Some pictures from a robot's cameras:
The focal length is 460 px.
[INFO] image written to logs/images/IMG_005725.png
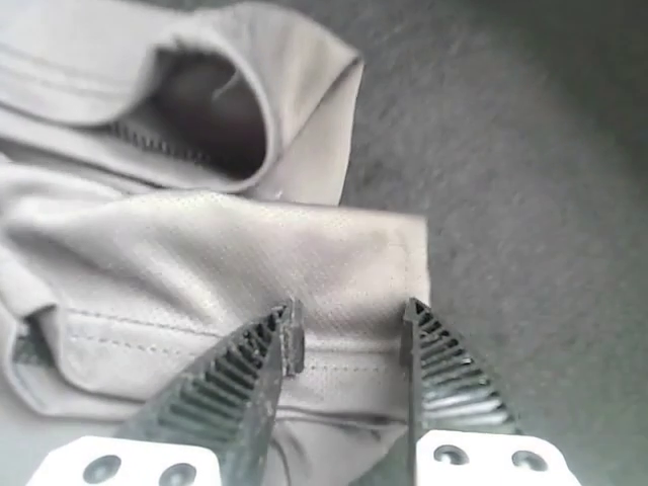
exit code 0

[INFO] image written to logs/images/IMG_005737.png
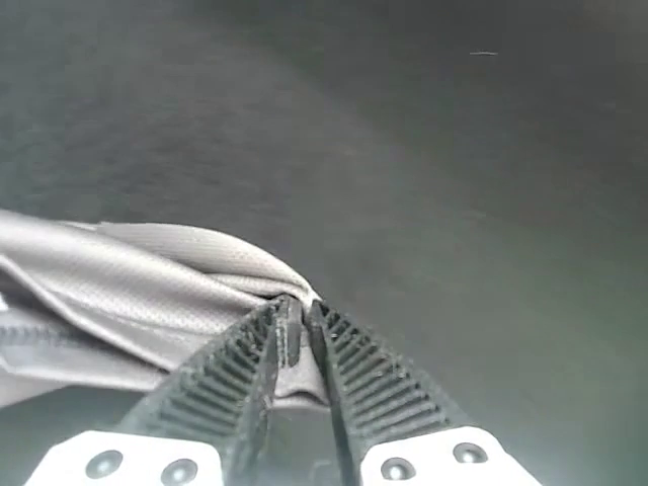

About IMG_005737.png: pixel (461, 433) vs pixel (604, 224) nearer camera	Pixel (461, 433).
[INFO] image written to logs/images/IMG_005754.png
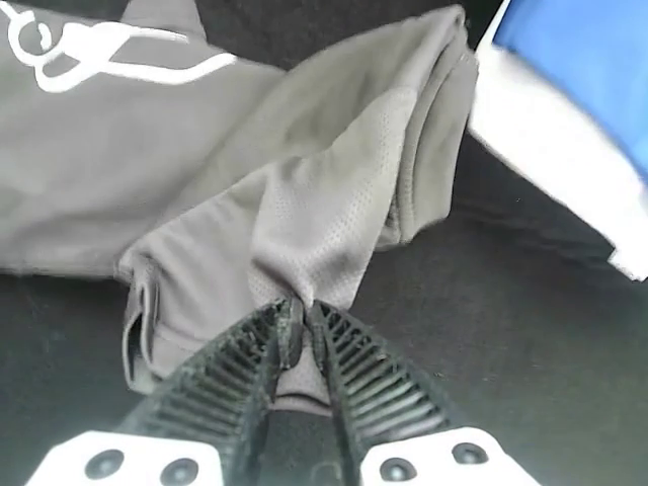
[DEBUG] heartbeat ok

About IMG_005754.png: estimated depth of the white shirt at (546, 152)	18.6 cm.
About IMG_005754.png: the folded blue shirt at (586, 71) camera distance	17.6 cm.
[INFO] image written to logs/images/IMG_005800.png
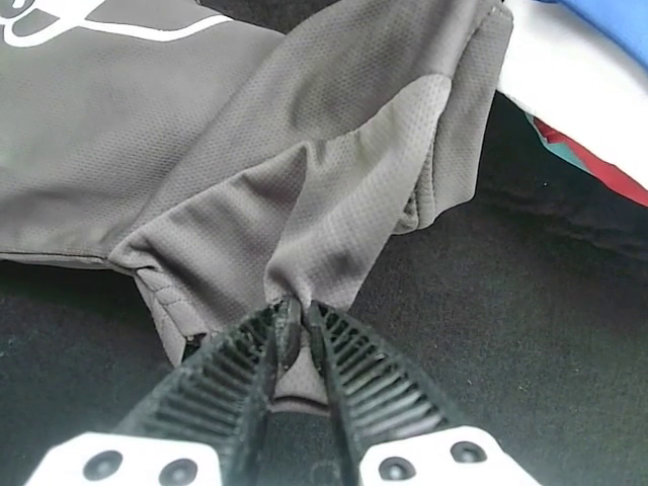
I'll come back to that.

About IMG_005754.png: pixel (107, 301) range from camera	24.0 cm.
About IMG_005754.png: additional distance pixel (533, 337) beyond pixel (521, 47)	8.5 cm.
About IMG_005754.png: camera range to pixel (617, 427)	26.4 cm.
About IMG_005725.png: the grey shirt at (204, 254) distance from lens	13.1 cm.
